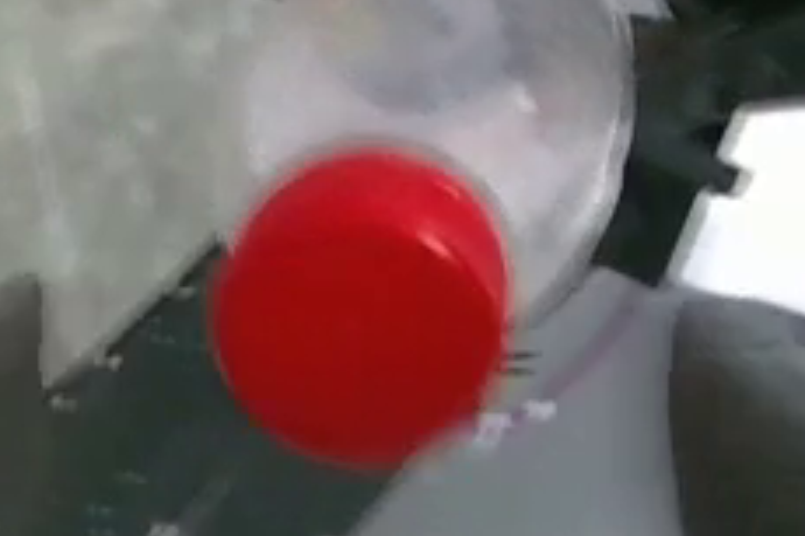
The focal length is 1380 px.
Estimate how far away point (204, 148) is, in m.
0.489
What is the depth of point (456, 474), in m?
0.566
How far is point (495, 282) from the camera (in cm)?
13.8
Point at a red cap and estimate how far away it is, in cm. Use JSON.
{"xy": [365, 278], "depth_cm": 13.6}
